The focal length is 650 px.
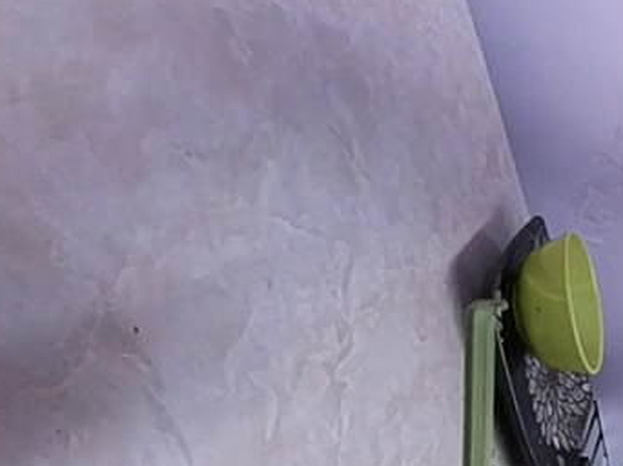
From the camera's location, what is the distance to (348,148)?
13.30 inches

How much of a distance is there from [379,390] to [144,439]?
0.477 feet

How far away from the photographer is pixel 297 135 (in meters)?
0.30

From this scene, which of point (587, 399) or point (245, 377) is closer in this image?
point (245, 377)

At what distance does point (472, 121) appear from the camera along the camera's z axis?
20.63 inches

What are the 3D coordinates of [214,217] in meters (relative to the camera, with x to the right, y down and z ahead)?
(-0.037, -0.006, 0.242)

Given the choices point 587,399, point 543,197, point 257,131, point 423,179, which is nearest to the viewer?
point 257,131

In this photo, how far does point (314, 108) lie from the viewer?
32.0cm

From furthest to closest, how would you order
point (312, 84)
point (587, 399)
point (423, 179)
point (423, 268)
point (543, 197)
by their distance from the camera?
point (543, 197), point (587, 399), point (423, 179), point (423, 268), point (312, 84)

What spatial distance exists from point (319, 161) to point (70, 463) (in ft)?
0.63

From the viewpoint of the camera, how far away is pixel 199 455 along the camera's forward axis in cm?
20.4

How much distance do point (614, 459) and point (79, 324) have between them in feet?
2.33

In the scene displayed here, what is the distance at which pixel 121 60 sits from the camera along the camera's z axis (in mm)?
220

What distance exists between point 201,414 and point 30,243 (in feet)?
0.27

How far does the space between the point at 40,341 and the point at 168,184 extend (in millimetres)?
77

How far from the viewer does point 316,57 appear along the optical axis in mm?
333

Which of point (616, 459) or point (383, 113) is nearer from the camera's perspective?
point (383, 113)

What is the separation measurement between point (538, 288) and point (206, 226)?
0.29 m

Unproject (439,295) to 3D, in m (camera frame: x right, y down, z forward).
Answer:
(0.078, 0.038, 0.387)

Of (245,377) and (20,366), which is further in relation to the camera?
(245,377)

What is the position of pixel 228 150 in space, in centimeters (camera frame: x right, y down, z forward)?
(-3.4, -3.4, 25.8)

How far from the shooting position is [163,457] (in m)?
0.19

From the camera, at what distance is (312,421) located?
25.7 cm
